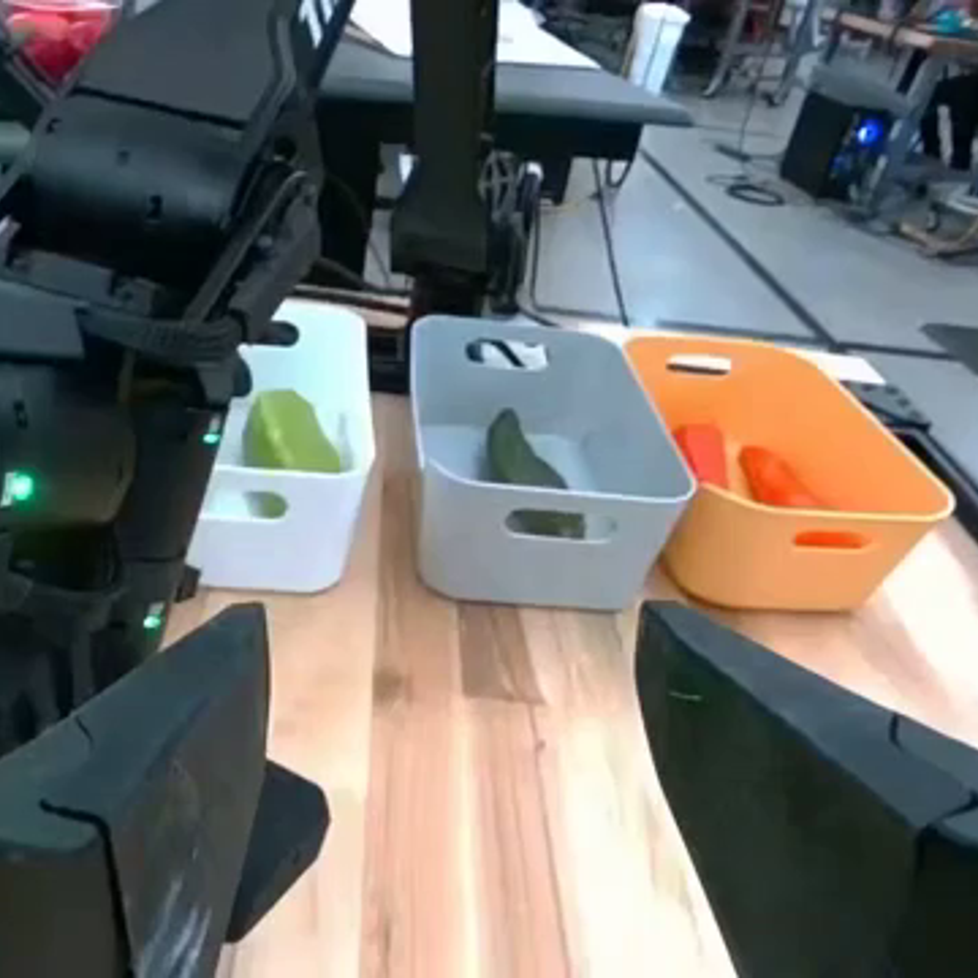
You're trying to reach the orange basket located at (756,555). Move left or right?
Right
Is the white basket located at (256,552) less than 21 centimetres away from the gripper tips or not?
No
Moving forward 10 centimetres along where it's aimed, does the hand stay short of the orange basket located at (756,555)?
Yes
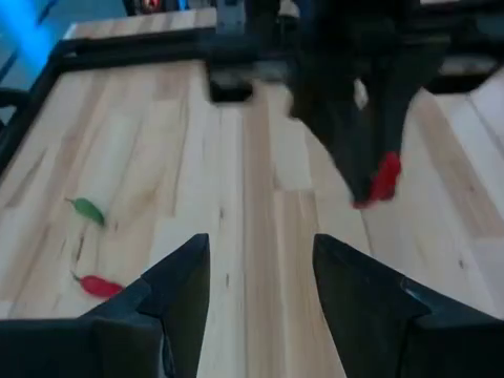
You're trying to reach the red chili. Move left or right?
Left
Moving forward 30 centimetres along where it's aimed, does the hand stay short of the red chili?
No
